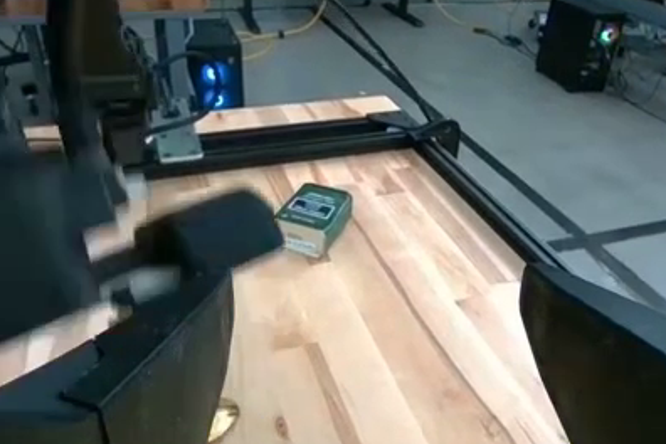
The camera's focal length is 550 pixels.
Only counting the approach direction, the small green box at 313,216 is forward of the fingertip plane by 409mm.
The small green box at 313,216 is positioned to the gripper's left.
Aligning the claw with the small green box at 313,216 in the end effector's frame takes 37mm to the left and 146mm down.
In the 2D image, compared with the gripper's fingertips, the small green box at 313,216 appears higher.
